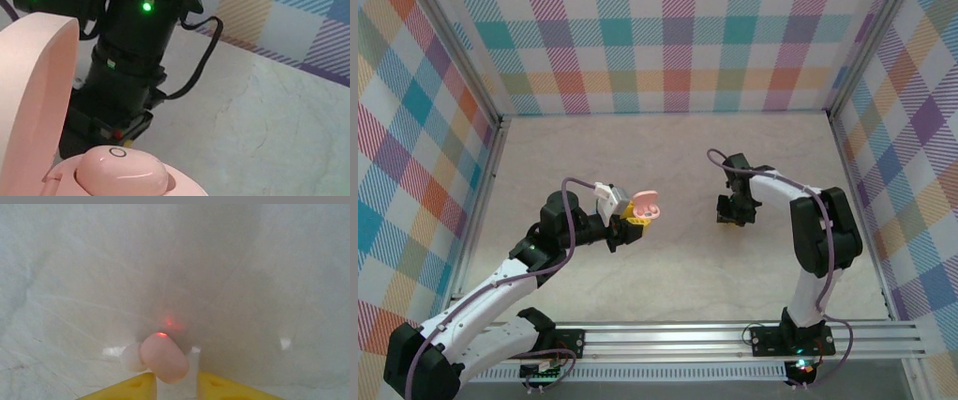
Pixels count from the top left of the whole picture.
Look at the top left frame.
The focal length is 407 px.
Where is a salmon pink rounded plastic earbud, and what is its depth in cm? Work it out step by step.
Position in the image: (121, 172)
Endpoints: (75, 175), (168, 175)
Span in the image = 168 − 75 = 93 px
Physical span ≈ 2.0 cm
Distance from the camera = focal length × physical span / span in the image = 407 × 2.0 / 93 = 8.8 cm
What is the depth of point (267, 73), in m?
0.646
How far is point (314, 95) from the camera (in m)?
0.618
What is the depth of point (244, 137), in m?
0.514
